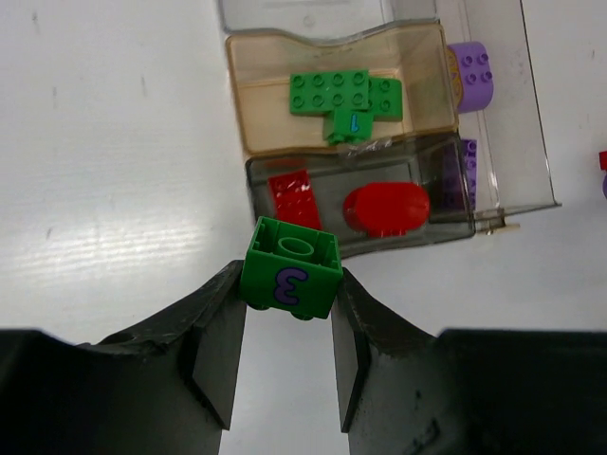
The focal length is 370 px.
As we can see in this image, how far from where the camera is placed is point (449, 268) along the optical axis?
342mm

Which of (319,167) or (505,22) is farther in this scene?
(505,22)

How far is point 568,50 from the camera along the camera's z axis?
373 millimetres

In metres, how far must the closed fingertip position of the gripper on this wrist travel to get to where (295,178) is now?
0.15

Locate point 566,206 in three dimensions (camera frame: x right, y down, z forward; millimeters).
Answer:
(264, -25, 370)

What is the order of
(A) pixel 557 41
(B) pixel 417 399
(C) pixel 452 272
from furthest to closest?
1. (A) pixel 557 41
2. (C) pixel 452 272
3. (B) pixel 417 399

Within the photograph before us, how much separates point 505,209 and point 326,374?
14.91 inches

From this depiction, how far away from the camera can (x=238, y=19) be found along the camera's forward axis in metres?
0.31

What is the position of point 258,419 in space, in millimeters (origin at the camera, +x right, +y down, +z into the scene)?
(-9, 37, 72)

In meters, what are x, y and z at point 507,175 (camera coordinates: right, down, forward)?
(0.197, -0.053, 0.356)

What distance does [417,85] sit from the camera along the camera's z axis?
31.3 centimetres

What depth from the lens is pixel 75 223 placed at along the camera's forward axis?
27.8cm

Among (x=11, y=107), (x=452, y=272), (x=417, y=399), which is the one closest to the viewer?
(x=417, y=399)

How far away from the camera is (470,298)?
34.6 centimetres

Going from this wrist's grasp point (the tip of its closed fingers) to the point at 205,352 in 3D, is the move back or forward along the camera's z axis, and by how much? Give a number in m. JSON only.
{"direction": "back", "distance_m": 0.109}

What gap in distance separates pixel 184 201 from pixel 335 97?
0.476ft

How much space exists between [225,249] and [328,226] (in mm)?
88

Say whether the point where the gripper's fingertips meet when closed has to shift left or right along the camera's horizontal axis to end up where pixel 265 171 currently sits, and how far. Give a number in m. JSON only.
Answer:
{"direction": "left", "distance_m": 0.023}

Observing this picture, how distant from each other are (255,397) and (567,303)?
1.342ft

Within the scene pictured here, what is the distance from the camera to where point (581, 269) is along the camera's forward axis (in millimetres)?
372

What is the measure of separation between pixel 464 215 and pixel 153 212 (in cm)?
24.0

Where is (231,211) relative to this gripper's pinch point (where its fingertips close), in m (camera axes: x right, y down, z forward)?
(-0.052, -0.032, 0.153)

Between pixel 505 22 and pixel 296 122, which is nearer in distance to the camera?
pixel 296 122

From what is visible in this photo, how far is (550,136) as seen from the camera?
0.37m

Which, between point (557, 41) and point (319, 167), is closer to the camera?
point (319, 167)

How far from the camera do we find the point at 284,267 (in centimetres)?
12.4

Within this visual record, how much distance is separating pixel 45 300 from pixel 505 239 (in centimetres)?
39.6
